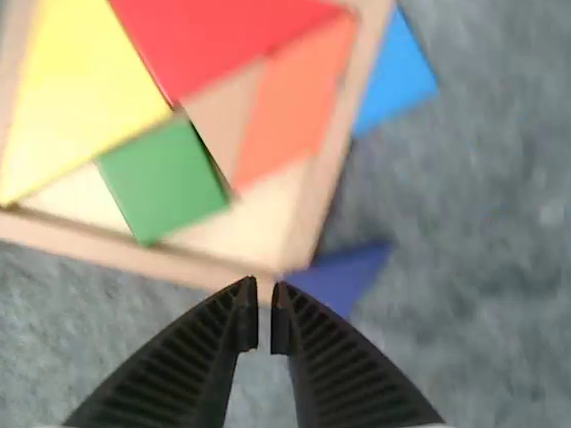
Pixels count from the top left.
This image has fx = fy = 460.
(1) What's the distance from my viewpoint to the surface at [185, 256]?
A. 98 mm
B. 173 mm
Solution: B.
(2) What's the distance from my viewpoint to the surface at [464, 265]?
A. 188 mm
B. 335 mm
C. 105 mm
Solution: A.
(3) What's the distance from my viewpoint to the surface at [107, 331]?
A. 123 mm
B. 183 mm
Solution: B.
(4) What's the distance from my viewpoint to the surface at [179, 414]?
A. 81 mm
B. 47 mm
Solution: A.
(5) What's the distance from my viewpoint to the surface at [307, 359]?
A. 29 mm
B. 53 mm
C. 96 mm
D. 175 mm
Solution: C.
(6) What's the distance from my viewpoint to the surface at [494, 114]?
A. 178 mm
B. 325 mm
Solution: A.
